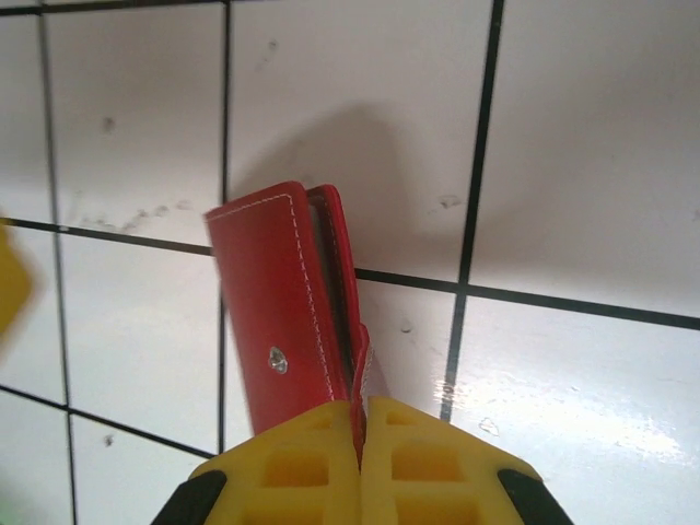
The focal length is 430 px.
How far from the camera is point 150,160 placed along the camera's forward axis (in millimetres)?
189

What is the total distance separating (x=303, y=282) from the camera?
0.119 metres

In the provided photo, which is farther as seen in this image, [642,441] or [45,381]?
[45,381]

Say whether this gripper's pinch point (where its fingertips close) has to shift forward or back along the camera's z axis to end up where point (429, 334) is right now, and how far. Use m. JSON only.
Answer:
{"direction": "forward", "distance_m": 0.066}

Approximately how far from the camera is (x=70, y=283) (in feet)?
0.717

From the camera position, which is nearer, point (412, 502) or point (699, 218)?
point (412, 502)

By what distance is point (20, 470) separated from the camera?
0.854 feet

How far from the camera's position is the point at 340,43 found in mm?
153

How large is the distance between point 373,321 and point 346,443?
0.096 m

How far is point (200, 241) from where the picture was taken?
0.187 meters

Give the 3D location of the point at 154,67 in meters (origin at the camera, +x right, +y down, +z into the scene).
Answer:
(-0.082, -0.084, 0.180)

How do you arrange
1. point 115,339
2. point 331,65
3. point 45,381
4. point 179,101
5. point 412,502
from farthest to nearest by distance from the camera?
1. point 45,381
2. point 115,339
3. point 179,101
4. point 331,65
5. point 412,502

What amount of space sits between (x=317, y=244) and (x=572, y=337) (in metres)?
0.091

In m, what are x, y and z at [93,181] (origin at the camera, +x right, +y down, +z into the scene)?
(-0.121, -0.041, 0.202)

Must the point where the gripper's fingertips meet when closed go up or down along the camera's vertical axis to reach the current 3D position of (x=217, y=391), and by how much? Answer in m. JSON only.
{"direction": "down", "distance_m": 0.023}

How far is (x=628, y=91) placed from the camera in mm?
127

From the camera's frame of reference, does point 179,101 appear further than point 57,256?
No

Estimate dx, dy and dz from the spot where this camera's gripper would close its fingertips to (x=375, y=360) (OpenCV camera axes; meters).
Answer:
(0.008, 0.002, 0.075)

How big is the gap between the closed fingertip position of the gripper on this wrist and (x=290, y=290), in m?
0.045

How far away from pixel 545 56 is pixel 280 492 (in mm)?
140

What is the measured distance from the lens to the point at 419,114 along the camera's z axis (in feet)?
0.485

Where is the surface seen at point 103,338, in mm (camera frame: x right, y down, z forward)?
(-125, 36, 217)

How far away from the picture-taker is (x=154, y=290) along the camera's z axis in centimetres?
20.0

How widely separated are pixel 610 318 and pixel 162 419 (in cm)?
20.1

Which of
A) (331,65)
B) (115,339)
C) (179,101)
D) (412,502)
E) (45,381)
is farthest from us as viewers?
(45,381)

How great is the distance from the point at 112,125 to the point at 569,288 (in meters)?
0.199

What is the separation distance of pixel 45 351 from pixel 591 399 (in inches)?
10.37
